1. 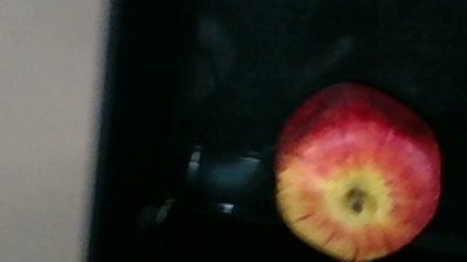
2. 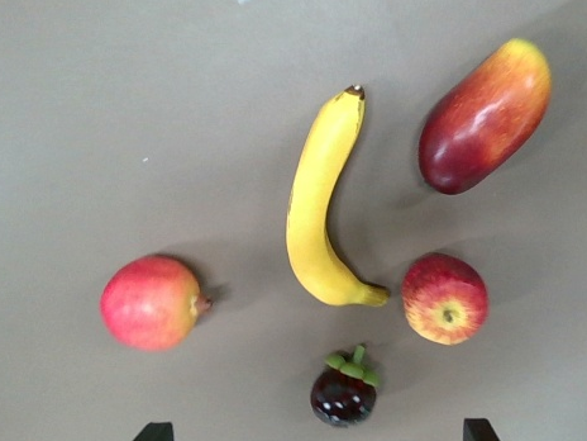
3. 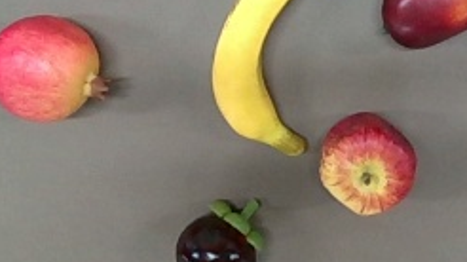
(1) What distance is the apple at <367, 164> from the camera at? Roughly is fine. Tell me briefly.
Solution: The camera is 52 centimeters from the apple at <367, 164>.
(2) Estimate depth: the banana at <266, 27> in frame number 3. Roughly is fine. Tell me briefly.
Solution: 54 centimeters from the camera.
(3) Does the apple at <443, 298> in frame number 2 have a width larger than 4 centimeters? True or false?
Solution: true
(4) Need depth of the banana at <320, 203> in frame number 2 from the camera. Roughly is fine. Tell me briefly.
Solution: Looks like 39 centimeters.
